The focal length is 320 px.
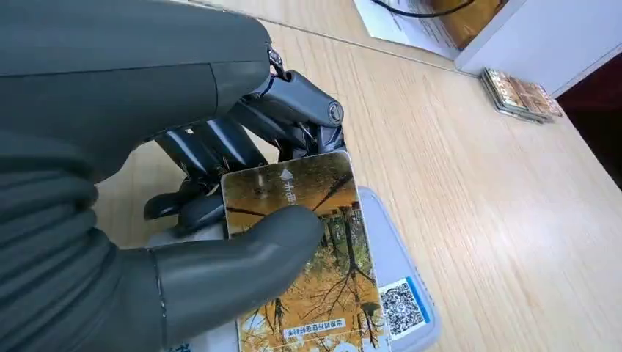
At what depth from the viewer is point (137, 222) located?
155mm

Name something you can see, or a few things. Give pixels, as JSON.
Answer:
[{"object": "card", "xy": [331, 280]}, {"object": "sensor", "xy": [411, 309]}]

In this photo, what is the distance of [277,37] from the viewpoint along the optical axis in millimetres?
265
